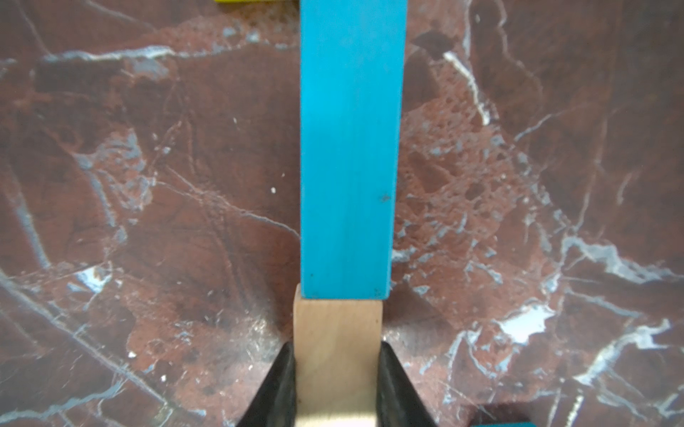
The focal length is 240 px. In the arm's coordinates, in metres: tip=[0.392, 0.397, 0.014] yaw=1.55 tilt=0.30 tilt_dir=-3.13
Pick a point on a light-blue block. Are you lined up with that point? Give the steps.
Light-blue block: pixel (352, 31)
Going straight down, the gripper lands at: (337, 350)
Error right in the picture ≈ 0.003 m
Error up in the picture ≈ 0.100 m
Picture right, in the arm's axes = (cos(yaw), sin(yaw)) = (cos(1.55), sin(1.55)) = (0.021, 1.000)
Picture up, in the arm's axes = (-sin(yaw), cos(yaw)) = (-1.000, 0.021)
Move = error right * picture right + error up * picture up = 0.003 * (0.021, 1.000) + 0.100 * (-1.000, 0.021) = (-0.100, 0.005) m
New position = tip + move = (0.392, 0.397) + (-0.100, 0.005) = (0.292, 0.402) m
Distance to move = sqrt((-0.100)^2 + 0.005^2) = 0.100 m
Lined up (within 0.02 m)? 0.100 >= 0.02, so no
